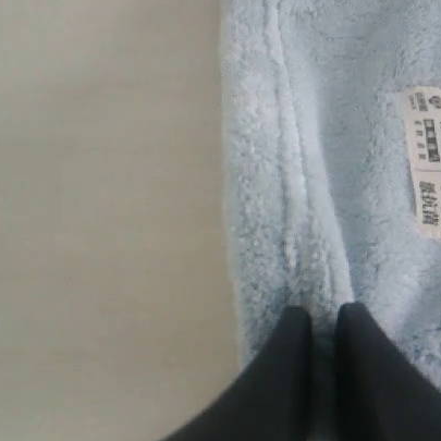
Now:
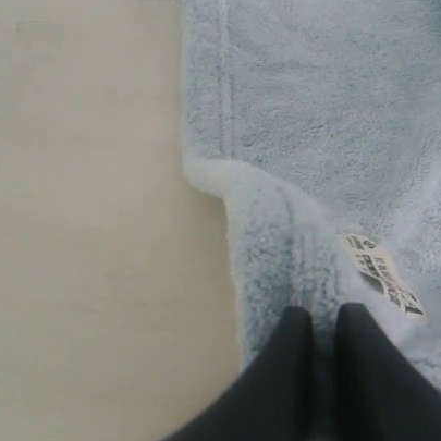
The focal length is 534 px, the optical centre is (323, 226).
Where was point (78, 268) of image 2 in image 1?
[69, 312]
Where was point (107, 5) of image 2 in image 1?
out of view
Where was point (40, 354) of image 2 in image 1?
[42, 420]
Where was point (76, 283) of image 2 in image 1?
[69, 331]
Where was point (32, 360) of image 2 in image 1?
[33, 429]
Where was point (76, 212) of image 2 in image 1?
[57, 245]
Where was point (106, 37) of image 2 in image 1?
[60, 20]
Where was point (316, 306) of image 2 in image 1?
moved
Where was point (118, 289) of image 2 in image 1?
[117, 331]
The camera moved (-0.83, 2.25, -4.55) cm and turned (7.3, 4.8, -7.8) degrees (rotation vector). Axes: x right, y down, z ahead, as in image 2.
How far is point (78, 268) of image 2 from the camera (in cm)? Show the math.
Match in image 1: (69, 312)
Lens distortion: small
With the camera's turn undone = (69, 312) rotated by (-7.3, -4.8, 7.8) degrees = (-11, 348)
Disparity in x = -11 - 78 = -89 px
Pixels from centre = -11 - 323 = -334 px
Depth = (focal length * move right - pixels from centre * move ahead) / disparity = (534 * (-0.83) - (-334) * (-4.55)) / (-89) = (-443.22 - 1519.7) / (-89) = -1962.92 / (-89) = 22.1 cm
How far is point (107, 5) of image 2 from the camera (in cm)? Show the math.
Match in image 1: out of view, so can't triangulate
Estimated depth: about 27.5 cm
